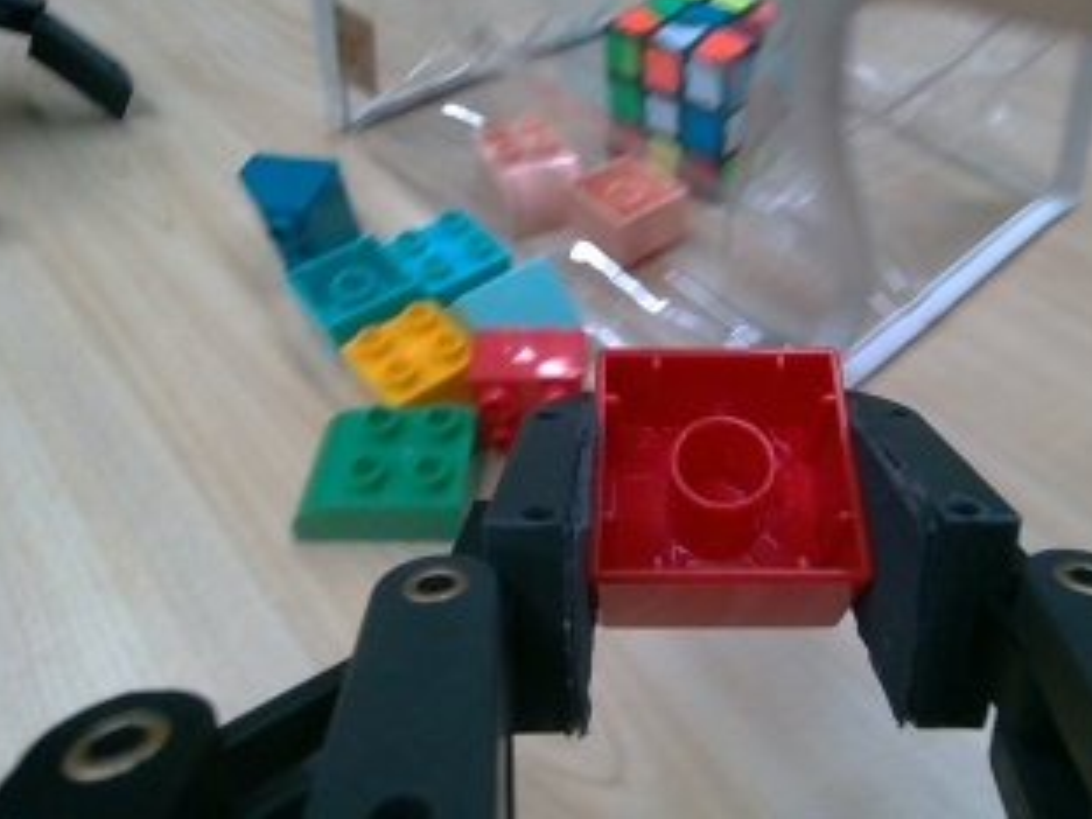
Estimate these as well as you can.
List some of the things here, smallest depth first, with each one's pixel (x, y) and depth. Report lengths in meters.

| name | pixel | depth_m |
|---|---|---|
| teal toy block | [376, 470] | 0.193 |
| yellow toy block | [421, 355] | 0.223 |
| blue toy block | [526, 295] | 0.229 |
| blue toy block | [358, 285] | 0.244 |
| blue toy block | [302, 204] | 0.250 |
| blue toy block | [449, 257] | 0.251 |
| pink toy block | [530, 169] | 0.282 |

